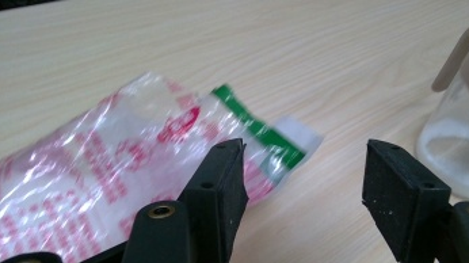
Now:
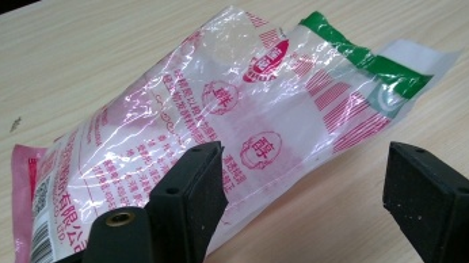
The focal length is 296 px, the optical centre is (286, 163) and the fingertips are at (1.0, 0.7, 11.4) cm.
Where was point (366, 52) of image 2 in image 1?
[263, 124]
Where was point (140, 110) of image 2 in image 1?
[47, 165]
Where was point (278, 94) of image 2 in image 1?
[187, 155]
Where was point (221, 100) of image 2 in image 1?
[135, 158]
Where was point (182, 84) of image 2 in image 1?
[96, 141]
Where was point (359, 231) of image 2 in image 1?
out of view
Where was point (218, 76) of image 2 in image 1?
[134, 134]
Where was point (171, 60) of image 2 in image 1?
[86, 118]
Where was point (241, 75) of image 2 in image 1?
[156, 134]
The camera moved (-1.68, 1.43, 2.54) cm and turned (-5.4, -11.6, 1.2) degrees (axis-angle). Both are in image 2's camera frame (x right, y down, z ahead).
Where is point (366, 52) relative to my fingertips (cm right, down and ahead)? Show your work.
Same point in image 1: (263, 124)
Lens distortion: small
With the camera's turn undone = (263, 124) rotated by (5.4, 11.6, -1.2) degrees = (322, 95)
Parallax in x = 322 − 366 = -44 px
Pixels from centre = 322 − 286 = 36 px
Depth = (focal length × move right − pixels from centre × move ahead) ÷ parallax = (296 × (-1.68) − 36 × 2.54) ÷ (-44) = (-497.28 − 91.44) ÷ (-44) = -588.72 ÷ (-44) = 13.4 cm
Right of the camera = (x − centre x) × depth ÷ focal length = (366 − 286) × 13.4 ÷ 296 = 3.6 cm
Down from the camera = (y − centre y) × depth ÷ focal length = (52 − 163) × 13.4 ÷ 296 = -5.0 cm
From the fingertips = (right, down, depth) − fingertips = (3.6, -5.0, 13.4) − (1.0, 0.7, 11.4) = (2.6, -5.7, 2.0) cm
Is that point where the fingertips would close? no
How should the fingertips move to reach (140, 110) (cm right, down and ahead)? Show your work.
Same point in image 1: (47, 165)
Lens distortion: small
With the camera's turn undone = (47, 165) rotated by (5.4, 11.6, -1.2) degrees = (132, 142)
Parallax in y = 142 − 110 = 32 px
Pixels from centre = 142 − 163 = -21 px
Depth = (focal length × move down − pixels from centre × move ahead) ÷ parallax = (296 × 1.43 − (-21) × 2.54) ÷ 32 = (423.28 − (-53.34)) ÷ 32 = 476.62 ÷ 32 = 14.9 cm
Right of the camera = (x − centre x) × depth ÷ focal length = (140 − 286) × 14.9 ÷ 296 = -7.3 cm
Down from the camera = (y − centre y) × depth ÷ focal length = (110 − 163) × 14.9 ÷ 296 = -2.7 cm
From the fingertips = (right, down, depth) − fingertips = (-7.3, -2.7, 14.9) − (1.0, 0.7, 11.4) = (-8.3, -3.4, 3.5) cm
Is that point where the fingertips would close? no
